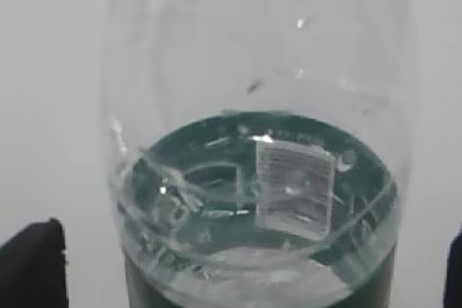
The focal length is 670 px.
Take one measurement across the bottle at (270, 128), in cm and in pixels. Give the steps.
Real size ≈ 13.1 cm
Edges: (104, 128), (411, 128)
Size in pixels = 411 − 104 = 307 px
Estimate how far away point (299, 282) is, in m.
0.120
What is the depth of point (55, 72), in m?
0.320
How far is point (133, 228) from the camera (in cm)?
12.5
